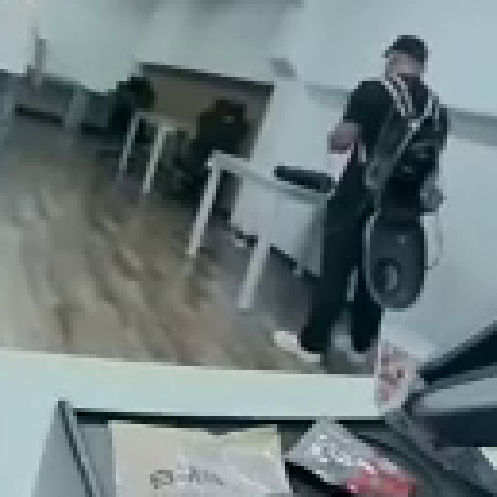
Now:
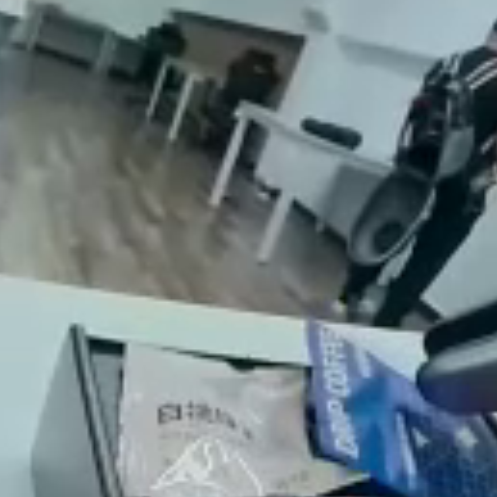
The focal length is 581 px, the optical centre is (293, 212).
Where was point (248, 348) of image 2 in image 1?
[235, 406]
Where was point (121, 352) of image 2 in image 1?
[110, 424]
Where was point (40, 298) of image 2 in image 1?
[30, 368]
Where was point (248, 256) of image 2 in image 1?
[229, 305]
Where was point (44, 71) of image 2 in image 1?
[15, 130]
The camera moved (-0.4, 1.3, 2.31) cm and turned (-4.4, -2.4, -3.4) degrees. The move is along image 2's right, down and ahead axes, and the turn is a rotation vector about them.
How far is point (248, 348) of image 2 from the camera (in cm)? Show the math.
In image 1: (235, 406)
Lens distortion: too large to triangulate
Estimated depth: about 47.7 cm
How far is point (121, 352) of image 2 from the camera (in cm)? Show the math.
In image 1: (110, 424)
Lens distortion: too large to triangulate
Estimated depth: about 25.8 cm
